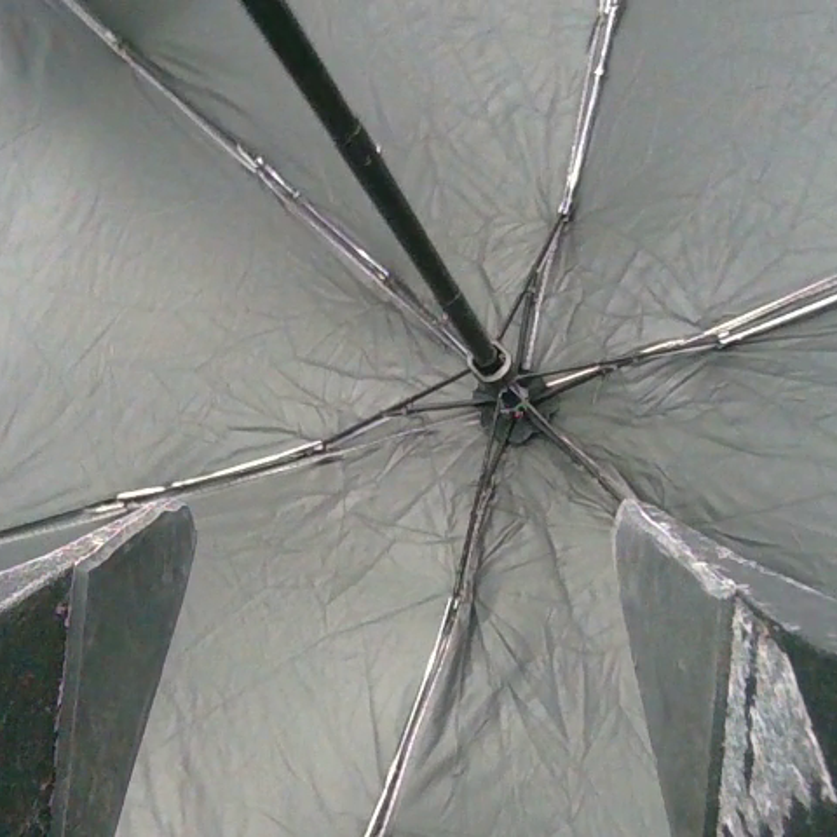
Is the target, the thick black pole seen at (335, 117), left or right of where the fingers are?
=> left
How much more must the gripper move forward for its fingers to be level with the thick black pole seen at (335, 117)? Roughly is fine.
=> approx. 10 centimetres
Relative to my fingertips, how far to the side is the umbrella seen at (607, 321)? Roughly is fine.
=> right: 10 centimetres
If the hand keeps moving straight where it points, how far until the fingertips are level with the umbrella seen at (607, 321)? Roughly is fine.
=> approx. 22 centimetres
